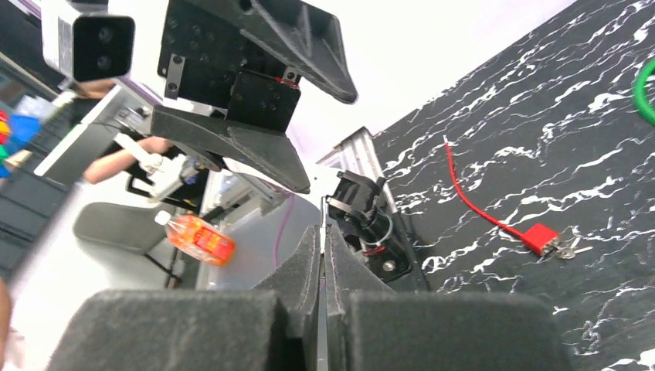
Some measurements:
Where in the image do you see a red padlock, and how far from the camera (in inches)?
(538, 234), 17.0 inches
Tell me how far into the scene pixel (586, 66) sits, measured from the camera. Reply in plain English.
Close to 21.8 inches.
